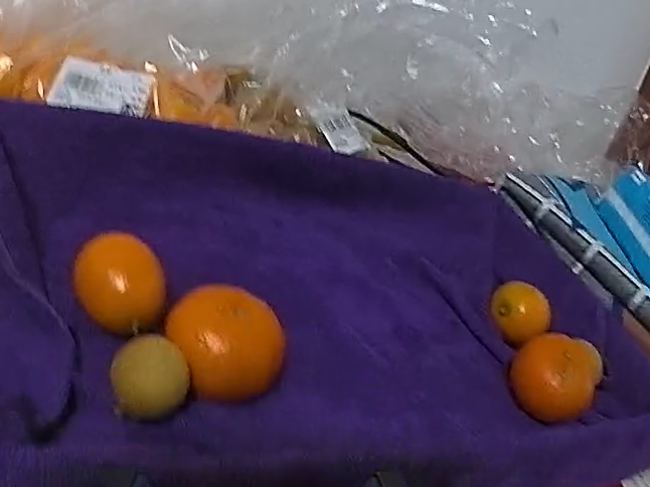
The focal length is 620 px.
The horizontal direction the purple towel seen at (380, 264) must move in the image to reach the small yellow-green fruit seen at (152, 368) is left.
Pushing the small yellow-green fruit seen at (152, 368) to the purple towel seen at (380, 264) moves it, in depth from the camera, farther
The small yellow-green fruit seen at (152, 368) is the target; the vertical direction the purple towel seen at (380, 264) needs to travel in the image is down.
